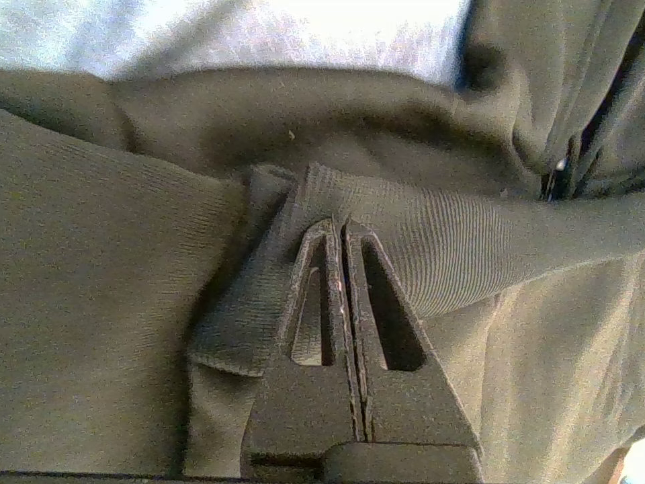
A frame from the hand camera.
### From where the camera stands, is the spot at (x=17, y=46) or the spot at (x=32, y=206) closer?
the spot at (x=32, y=206)

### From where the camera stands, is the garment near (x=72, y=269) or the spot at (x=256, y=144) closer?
the garment near (x=72, y=269)

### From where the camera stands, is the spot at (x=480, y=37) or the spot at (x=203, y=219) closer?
the spot at (x=203, y=219)

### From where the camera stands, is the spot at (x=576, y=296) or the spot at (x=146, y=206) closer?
the spot at (x=146, y=206)

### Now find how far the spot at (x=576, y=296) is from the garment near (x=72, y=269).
~28.2 centimeters

